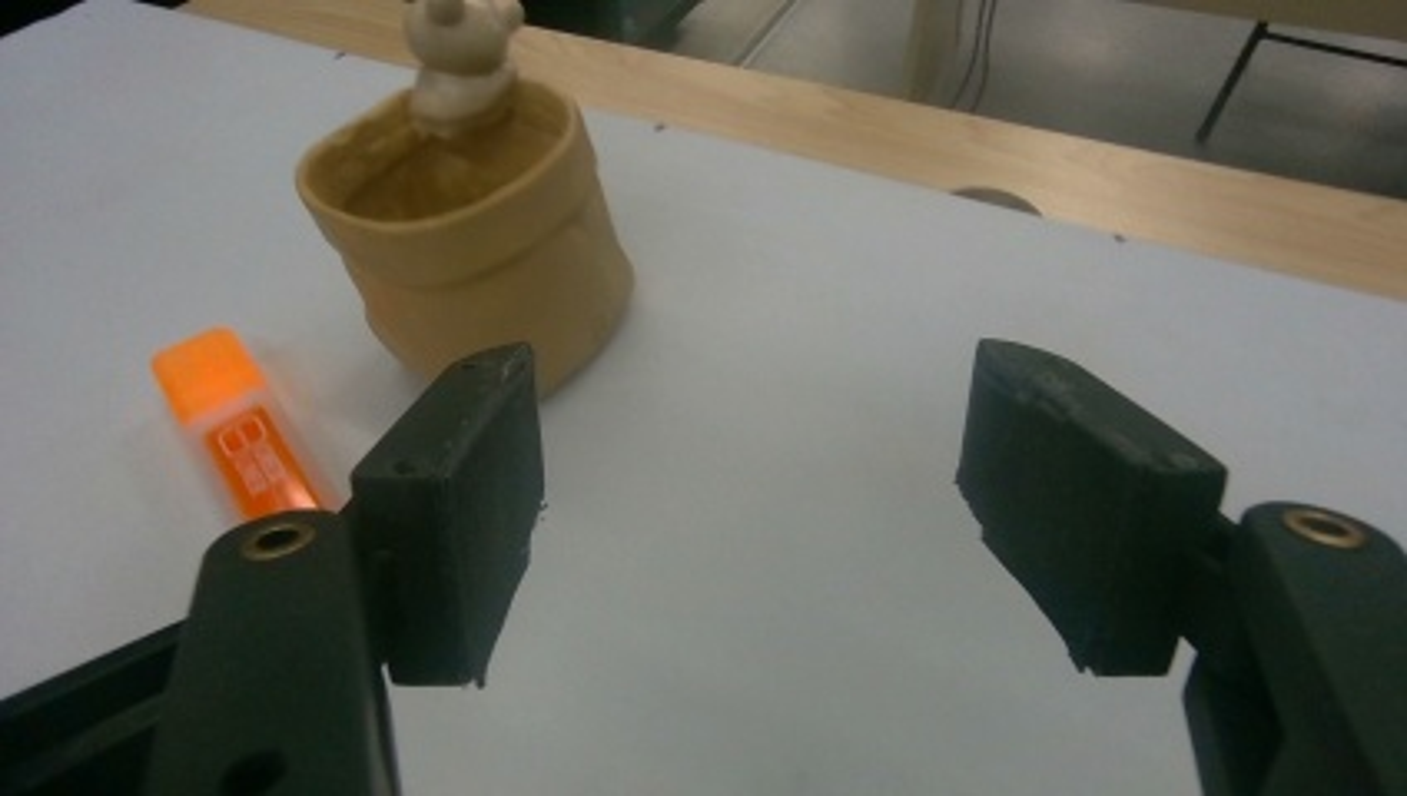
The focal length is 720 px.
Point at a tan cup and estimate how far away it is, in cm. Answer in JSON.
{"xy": [466, 227], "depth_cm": 18.2}
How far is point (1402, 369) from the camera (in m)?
0.234
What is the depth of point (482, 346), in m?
0.210
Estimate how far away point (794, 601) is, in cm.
19.1
